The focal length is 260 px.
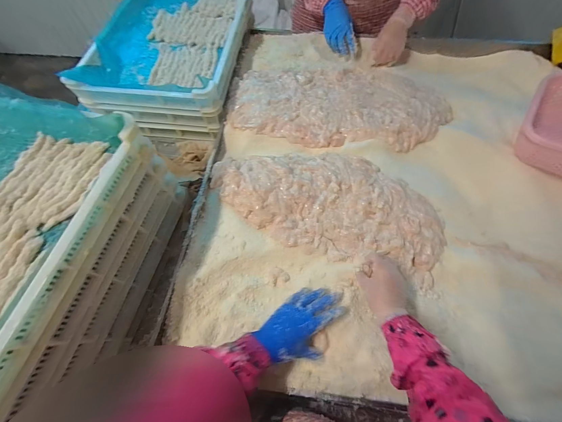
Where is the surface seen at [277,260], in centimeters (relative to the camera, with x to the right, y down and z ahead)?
(-0.7, 10.8, 54.9)

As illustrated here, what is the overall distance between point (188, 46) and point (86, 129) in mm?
493

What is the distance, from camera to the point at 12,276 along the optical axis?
1.126 feet

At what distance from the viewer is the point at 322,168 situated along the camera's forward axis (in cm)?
61.0

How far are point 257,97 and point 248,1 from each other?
434mm

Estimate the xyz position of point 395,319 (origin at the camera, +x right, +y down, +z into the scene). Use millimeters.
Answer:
(182, 172, 405)

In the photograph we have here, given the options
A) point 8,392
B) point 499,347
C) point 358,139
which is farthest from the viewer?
point 358,139

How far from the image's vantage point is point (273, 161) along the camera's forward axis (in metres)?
0.618

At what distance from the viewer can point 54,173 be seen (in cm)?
41.6

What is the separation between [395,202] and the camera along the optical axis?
58.5 centimetres

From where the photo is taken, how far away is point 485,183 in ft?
2.095

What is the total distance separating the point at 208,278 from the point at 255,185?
22.2 centimetres

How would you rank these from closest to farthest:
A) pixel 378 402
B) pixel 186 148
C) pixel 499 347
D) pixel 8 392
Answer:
1. pixel 8 392
2. pixel 378 402
3. pixel 499 347
4. pixel 186 148

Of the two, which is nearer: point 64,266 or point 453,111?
point 64,266

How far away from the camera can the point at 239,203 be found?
0.582 m

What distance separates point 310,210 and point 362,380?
1.075ft

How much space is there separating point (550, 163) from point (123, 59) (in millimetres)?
1159

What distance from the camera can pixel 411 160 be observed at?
67.6 centimetres

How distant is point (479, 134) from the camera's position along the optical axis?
71.6 cm

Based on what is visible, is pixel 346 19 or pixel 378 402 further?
pixel 346 19

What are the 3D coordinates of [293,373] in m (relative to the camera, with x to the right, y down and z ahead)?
(0.021, 0.277, 0.437)

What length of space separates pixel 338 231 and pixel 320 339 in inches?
8.50

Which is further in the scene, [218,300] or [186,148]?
[186,148]
